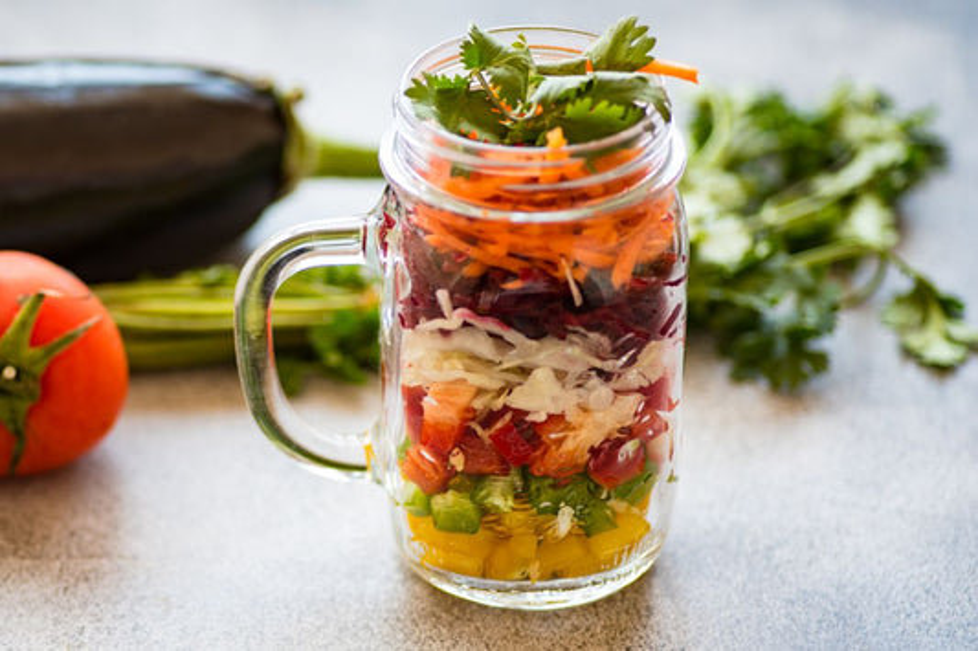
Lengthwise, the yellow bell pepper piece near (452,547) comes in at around 21 mm.
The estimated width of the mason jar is 103 mm.
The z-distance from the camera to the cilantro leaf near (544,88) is 436 mm.
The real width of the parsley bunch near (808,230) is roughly 89 mm.
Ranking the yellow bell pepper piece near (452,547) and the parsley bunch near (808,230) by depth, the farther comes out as the parsley bunch.
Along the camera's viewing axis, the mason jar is 445 mm out.
